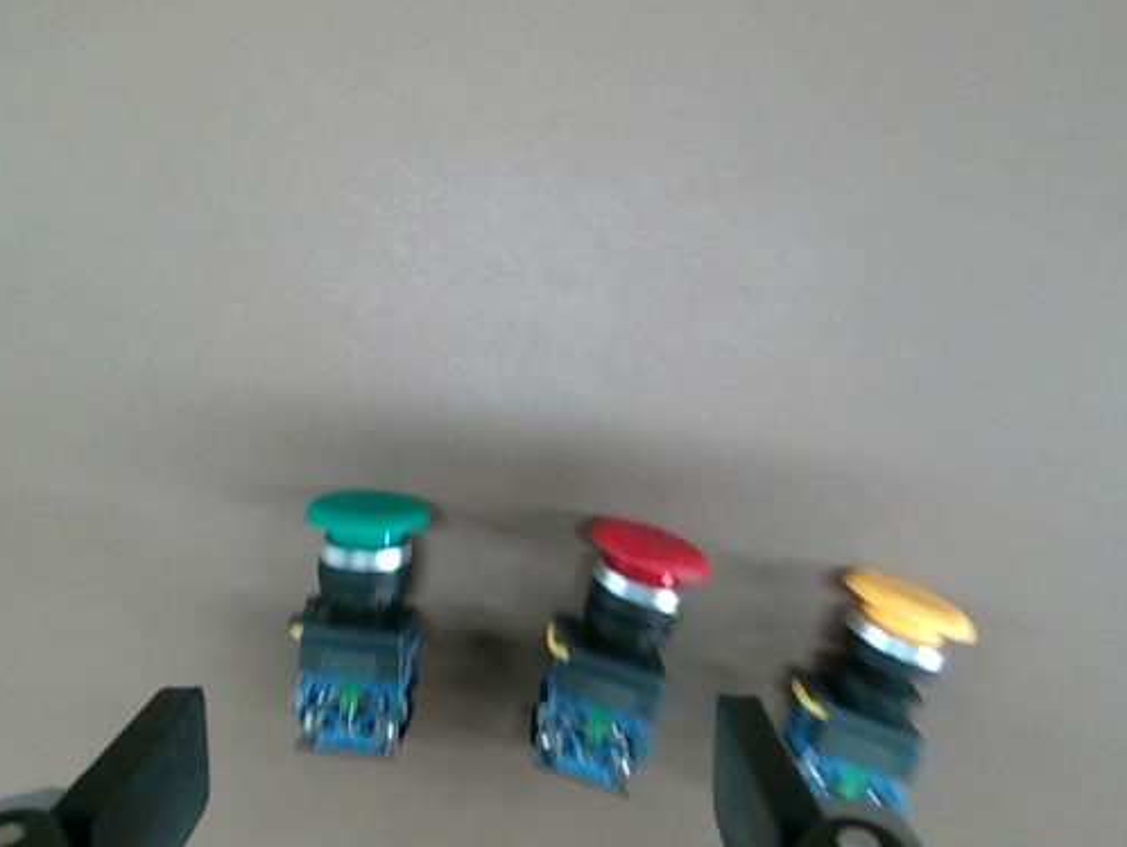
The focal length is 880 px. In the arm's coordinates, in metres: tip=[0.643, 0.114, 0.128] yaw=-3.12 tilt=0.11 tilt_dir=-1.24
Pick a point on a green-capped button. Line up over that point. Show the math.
Green-capped button: at (363, 519)
Spot straight below the gripper: (504, 570)
Error right in the picture ≈ -0.042 m
Error up in the picture ≈ 0.022 m
Picture right, in the arm's axes = (cos(yaw), sin(yaw)) = (cos(-3.12), sin(-3.12)) = (-1.000, -0.022)
Picture up, in the arm's axes = (-sin(yaw), cos(yaw)) = (0.022, -1.000)
Move = error right × picture right + error up × picture up = -0.042 × (-1.000, -0.022) + 0.022 × (0.022, -1.000) = (0.042, -0.021) m
New position = tip + move = (0.643, 0.114) + (0.042, -0.021) = (0.685, 0.093) m
Length of the move = √(0.042² + (-0.021)²) = 0.047 m
Lined up before the move (within 0.02 m)? 0.047 ≥ 0.02, so no
